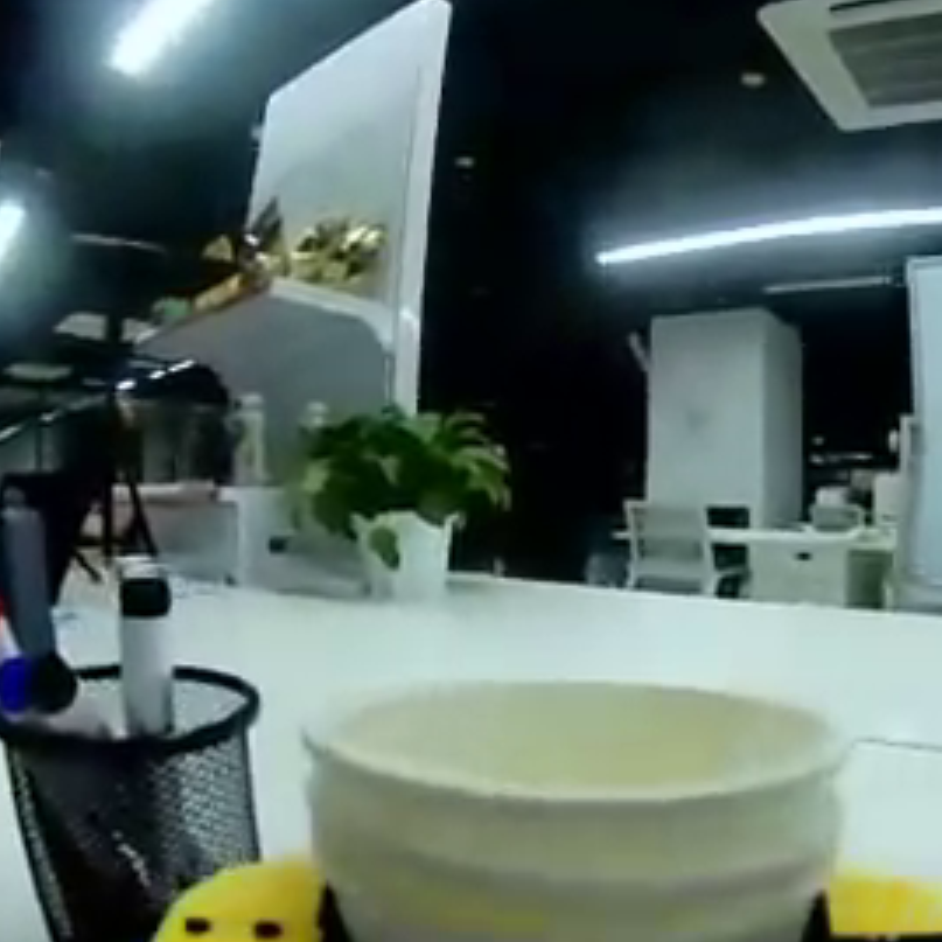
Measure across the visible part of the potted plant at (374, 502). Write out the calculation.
Real size ≈ 33.3 cm
Endpoints: (302, 502), (506, 502)
Size in pixels = 506 − 302 = 204 px
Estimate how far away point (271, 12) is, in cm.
222.0
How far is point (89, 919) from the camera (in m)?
0.15
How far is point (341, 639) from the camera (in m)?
0.78
